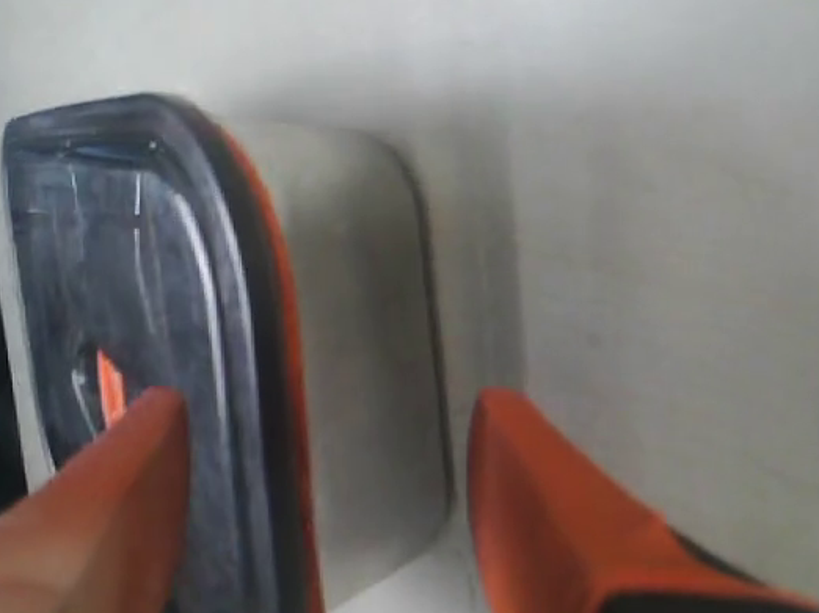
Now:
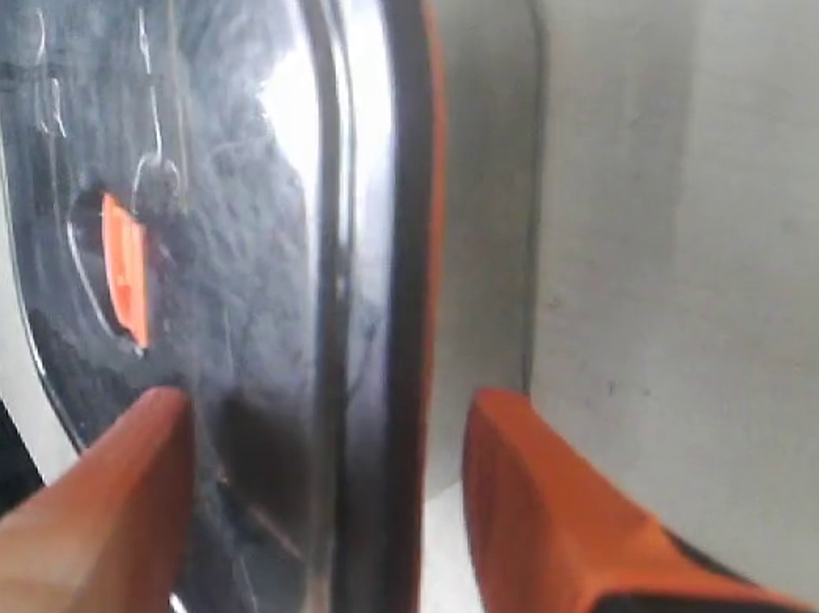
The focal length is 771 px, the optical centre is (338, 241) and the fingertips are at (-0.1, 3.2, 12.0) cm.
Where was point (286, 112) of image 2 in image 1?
[195, 297]
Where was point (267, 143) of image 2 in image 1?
[188, 317]
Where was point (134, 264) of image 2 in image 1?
[119, 402]
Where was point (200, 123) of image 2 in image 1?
[148, 301]
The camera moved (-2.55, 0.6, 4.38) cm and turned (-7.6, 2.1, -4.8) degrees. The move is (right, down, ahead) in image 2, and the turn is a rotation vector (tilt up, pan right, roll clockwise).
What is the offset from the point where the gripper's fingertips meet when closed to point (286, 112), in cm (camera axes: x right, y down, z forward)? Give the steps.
Match in image 1: (195, 297)
Lens distortion: small
Corrected for the turn = (195, 297) rotated by (7.6, -2.1, 4.8) degrees = (166, 181)
Disparity in x = 166 - 286 = -120 px
Pixels from centre = 166 - 338 = -172 px
Depth = (focal length · move right - pixels from centre · move ahead) / disparity = (771 · (-2.55) - (-172) · 4.38) / (-120) = (-1966.05 - (-753.36)) / (-120) = -1212.69 / (-120) = 10.1 cm
Right of the camera = (x - centre x) · depth / focal length = (286 - 338) · 10.1 / 771 = -0.7 cm
Down from the camera = (y - centre y) · depth / focal length = (112 - 241) · 10.1 / 771 = -1.7 cm
Offset = (right, down, depth) - fingertips = (-0.7, -1.7, 10.1) - (-0.1, 3.2, 12.0) = (-0.6, -4.9, -1.9) cm
Between the fingers? no
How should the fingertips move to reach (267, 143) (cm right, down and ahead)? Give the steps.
Match in image 1: (188, 317)
Lens distortion: small
Corrected for the turn = (188, 317) rotated by (7.6, -2.1, 4.8) degrees = (157, 201)
Disparity in x = 157 - 267 = -110 px
Pixels from centre = 157 - 338 = -181 px
Depth = (focal length · move right - pixels from centre · move ahead) / disparity = (771 · (-2.55) - (-181) · 4.38) / (-110) = (-1966.05 - (-792.78)) / (-110) = -1173.27 / (-110) = 10.7 cm
Right of the camera = (x - centre x) · depth / focal length = (267 - 338) · 10.7 / 771 = -1.0 cm
Down from the camera = (y - centre y) · depth / focal length = (143 - 241) · 10.7 / 771 = -1.4 cm
Offset = (right, down, depth) - fingertips = (-1.0, -1.4, 10.7) - (-0.1, 3.2, 12.0) = (-0.9, -4.6, -1.3) cm
Between the fingers? no
